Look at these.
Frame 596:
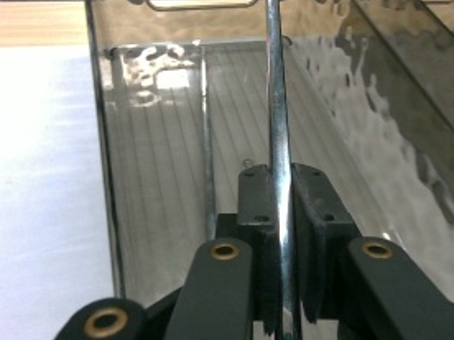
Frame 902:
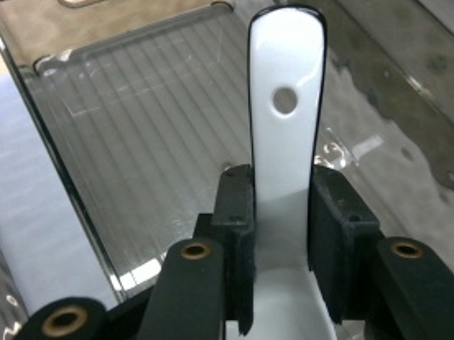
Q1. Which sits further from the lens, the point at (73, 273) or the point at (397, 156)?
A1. The point at (397, 156) is deeper.

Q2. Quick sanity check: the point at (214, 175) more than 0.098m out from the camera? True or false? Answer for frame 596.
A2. true

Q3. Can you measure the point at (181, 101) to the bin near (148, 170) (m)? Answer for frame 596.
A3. 0.062m

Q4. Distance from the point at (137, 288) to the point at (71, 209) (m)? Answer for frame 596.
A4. approx 0.060m

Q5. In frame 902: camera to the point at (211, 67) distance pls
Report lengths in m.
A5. It's roughly 0.248m from the lens.

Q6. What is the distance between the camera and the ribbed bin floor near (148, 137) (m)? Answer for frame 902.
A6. It's about 0.220m away.

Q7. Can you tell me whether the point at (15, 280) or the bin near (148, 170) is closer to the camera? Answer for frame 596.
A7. The point at (15, 280) sits closer.

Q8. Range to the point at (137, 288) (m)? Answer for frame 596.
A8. About 0.178m from the camera.

